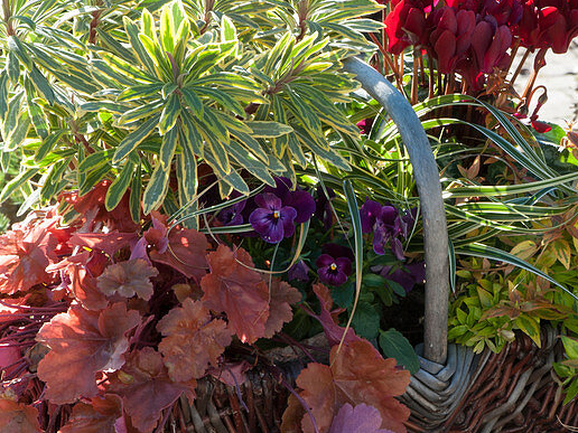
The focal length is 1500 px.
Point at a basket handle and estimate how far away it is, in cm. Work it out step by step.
Pixel: (427, 205)
Edges: (360, 59), (444, 361)
Size in pixels = √((444 - 360)² + (361 - 59)²) = 313 px
Real size ≈ 20.5 cm
Depth = focal length · real size / size in pixels = 1500 · 20.5 / 313 = 98.2 cm
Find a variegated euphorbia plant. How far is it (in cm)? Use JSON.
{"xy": [156, 68], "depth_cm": 93.4}
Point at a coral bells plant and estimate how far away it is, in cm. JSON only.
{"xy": [115, 385], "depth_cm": 94.0}
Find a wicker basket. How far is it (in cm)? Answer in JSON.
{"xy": [439, 398], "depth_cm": 101.2}
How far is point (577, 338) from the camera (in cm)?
105.9
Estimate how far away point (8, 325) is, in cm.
101.8
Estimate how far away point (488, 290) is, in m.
1.042
